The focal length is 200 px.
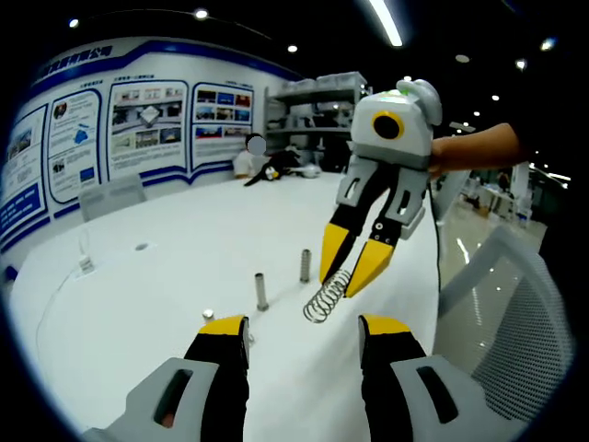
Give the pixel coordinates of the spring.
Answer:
(324, 296)

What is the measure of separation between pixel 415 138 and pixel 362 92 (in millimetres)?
2583

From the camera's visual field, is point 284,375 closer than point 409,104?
No

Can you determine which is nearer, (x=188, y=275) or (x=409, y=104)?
(x=409, y=104)

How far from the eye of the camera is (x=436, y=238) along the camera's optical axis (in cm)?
47.8

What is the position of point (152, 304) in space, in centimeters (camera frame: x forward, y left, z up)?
(22.4, 23.3, -12.4)

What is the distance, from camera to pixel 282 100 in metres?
2.645

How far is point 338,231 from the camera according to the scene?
0.506ft

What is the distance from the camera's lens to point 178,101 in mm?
1523

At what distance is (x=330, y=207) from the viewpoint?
70.8cm

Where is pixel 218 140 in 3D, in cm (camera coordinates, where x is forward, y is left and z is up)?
(215.3, 103.6, 108.0)

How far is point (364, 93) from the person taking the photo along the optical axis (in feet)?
6.735

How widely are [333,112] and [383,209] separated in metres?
3.931

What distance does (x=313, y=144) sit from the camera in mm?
3521

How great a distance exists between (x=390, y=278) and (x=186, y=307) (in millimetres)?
347

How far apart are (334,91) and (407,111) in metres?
2.576

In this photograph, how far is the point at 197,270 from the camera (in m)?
0.325

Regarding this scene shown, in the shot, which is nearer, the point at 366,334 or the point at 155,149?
the point at 366,334
